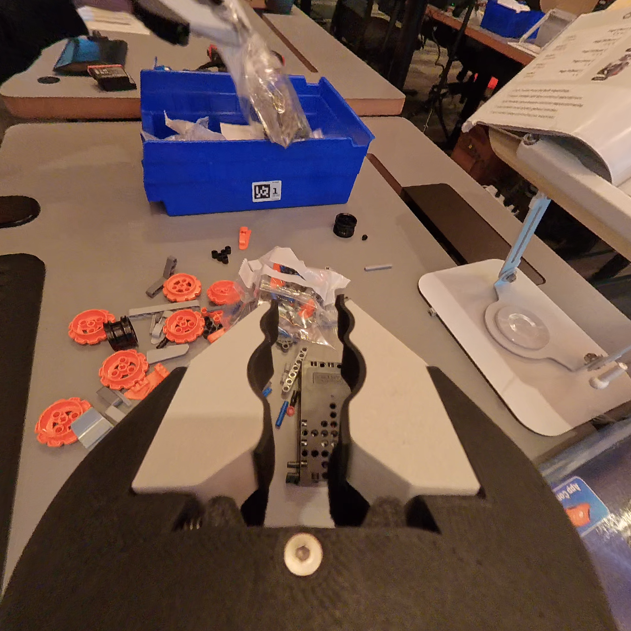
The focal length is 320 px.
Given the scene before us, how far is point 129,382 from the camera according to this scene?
10.85 inches

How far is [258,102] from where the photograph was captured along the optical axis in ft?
1.213

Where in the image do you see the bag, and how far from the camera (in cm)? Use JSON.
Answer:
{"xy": [272, 100], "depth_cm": 37.3}

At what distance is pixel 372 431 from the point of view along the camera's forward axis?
0.073 meters

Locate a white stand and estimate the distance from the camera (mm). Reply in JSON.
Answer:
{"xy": [504, 344], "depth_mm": 367}

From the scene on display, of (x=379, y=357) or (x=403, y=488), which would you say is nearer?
(x=403, y=488)

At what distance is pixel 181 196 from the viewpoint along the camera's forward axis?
0.417 m

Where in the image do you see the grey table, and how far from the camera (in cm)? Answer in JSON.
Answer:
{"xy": [70, 183], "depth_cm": 45.5}

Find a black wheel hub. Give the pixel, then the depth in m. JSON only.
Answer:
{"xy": [345, 225], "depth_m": 0.448}

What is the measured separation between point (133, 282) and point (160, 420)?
1.110 ft

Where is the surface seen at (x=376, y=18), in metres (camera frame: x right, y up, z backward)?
(0.415, 2.073, -2.406)

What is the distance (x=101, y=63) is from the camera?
24.05 inches

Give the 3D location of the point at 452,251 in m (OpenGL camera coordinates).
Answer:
(0.200, 0.093, -0.490)

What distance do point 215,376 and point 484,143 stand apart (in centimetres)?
239.0

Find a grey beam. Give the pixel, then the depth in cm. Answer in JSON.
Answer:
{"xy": [294, 369], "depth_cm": 31.3}

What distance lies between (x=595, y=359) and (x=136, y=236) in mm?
545

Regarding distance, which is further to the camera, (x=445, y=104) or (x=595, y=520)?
(x=445, y=104)

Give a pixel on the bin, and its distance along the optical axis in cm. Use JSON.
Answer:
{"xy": [214, 174], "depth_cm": 40.8}

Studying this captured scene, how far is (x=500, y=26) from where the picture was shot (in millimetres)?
1744

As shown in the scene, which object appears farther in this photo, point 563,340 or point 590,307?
point 590,307

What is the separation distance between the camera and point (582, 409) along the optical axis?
33.1 centimetres

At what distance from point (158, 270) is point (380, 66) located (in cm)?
301.4

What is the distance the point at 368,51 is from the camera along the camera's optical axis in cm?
222.3
